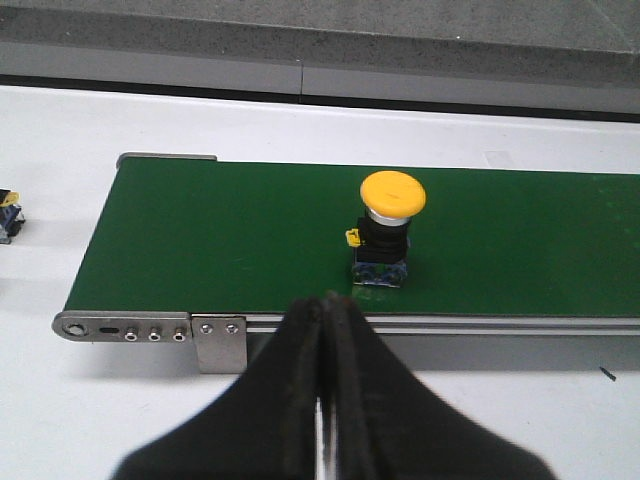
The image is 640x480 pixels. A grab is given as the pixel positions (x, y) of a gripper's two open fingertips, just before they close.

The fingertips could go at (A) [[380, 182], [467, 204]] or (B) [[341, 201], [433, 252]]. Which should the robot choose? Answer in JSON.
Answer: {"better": "B", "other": "misses"}

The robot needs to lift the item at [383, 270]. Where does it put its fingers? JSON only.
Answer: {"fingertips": [[338, 216], [432, 237]]}

